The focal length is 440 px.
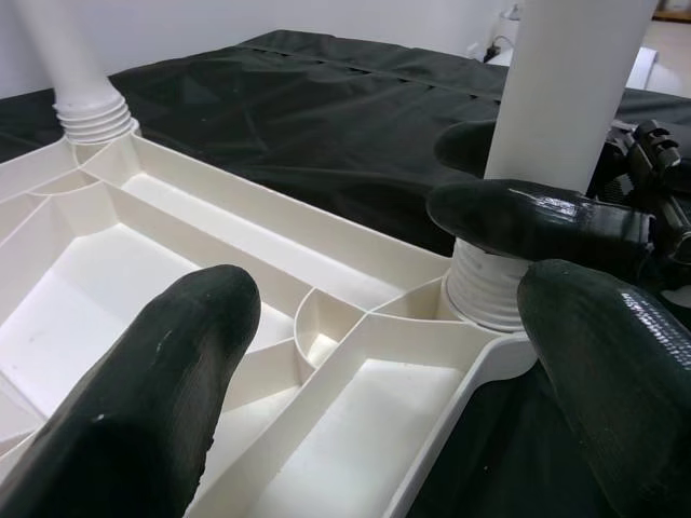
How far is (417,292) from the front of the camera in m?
0.201

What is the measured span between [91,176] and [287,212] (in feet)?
0.471

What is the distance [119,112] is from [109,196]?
0.251 feet

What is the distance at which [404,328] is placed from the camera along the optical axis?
0.181 meters

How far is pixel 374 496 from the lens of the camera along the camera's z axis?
0.145 meters

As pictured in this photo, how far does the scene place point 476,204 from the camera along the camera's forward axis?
143mm

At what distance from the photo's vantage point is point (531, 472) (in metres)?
0.155

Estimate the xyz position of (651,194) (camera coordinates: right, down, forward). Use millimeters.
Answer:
(102, -22, 147)

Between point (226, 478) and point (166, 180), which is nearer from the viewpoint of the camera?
point (226, 478)

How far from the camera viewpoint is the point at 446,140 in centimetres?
21.4

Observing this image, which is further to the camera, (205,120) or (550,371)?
(205,120)

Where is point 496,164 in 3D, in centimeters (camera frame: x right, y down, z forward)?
(5.2, -3.4, 15.5)

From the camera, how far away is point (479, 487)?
152mm

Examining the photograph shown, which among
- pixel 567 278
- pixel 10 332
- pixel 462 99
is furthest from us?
pixel 462 99

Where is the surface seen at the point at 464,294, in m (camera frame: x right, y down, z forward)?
(0.049, 0.015, 0.185)

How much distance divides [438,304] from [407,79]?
13.76 inches

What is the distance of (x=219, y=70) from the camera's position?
517mm

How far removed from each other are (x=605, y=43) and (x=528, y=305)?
8.6 cm

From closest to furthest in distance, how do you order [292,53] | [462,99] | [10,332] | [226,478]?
[226,478] → [10,332] → [462,99] → [292,53]

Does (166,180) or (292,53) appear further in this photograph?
(292,53)

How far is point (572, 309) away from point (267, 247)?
20.8 centimetres

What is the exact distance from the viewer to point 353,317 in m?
0.194

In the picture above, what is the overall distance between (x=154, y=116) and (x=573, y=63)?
0.397m
